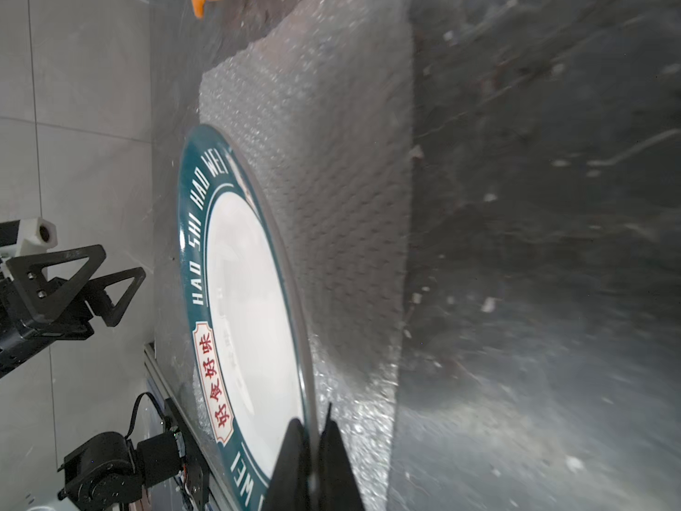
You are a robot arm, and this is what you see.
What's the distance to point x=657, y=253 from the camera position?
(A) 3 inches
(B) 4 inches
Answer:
B
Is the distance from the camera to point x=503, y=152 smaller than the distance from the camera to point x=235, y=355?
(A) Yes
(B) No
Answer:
A
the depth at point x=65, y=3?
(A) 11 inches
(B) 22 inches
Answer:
B
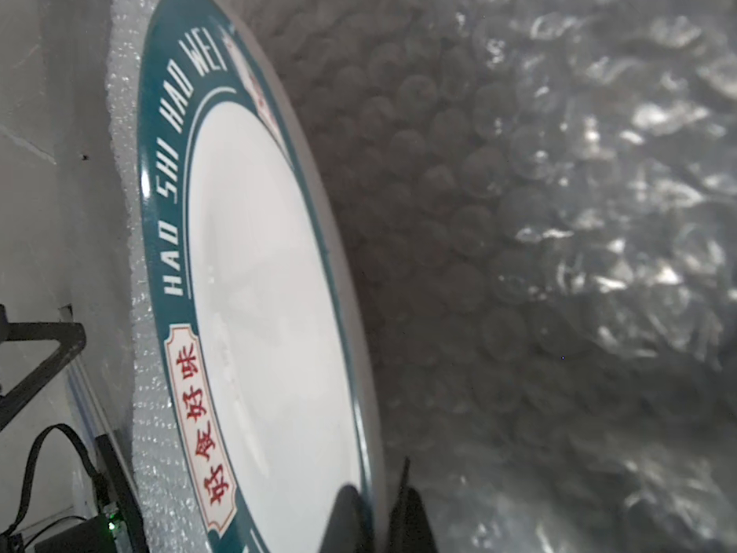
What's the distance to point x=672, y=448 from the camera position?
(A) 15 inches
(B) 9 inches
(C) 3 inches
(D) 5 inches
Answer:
C
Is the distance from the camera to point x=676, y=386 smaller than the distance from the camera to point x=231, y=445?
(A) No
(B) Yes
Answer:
B
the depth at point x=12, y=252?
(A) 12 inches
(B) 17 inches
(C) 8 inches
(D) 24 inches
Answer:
D
